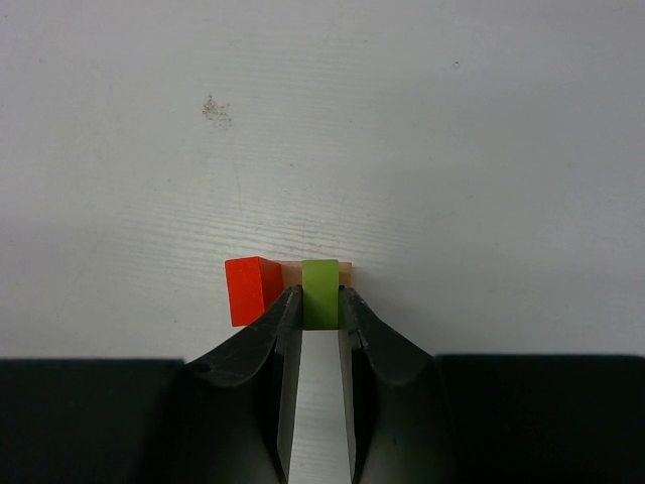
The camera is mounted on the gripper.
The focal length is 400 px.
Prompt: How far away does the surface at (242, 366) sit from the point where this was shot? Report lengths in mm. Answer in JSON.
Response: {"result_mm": 75}

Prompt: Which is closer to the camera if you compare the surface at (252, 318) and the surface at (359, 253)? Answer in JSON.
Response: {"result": "surface at (252, 318)"}

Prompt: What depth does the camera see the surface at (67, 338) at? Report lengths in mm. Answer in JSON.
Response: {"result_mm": 219}

